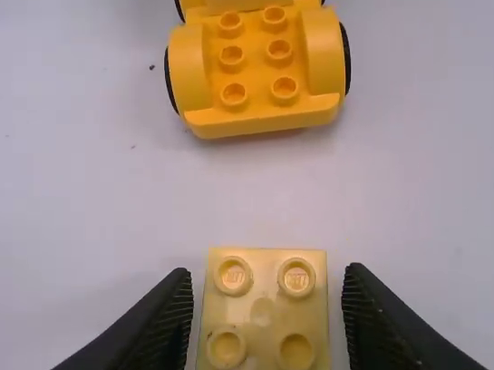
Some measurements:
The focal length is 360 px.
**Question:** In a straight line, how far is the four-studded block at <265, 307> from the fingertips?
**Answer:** 0.4 inches.

